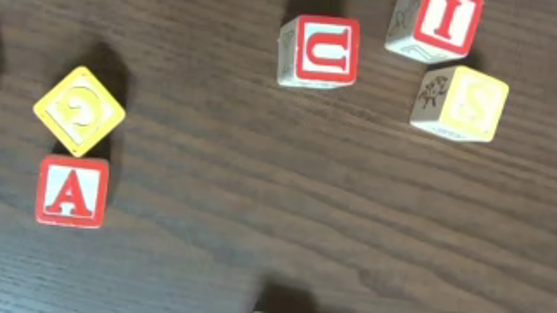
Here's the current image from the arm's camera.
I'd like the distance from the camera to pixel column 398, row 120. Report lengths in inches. 12.3 inches.
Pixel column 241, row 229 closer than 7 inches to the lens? No.
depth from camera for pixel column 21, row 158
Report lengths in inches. 10.2 inches.
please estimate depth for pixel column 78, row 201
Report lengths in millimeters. 240 millimeters.
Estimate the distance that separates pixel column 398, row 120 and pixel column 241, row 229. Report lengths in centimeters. 10.2 centimeters.
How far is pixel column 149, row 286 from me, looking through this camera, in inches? 11.0 inches.
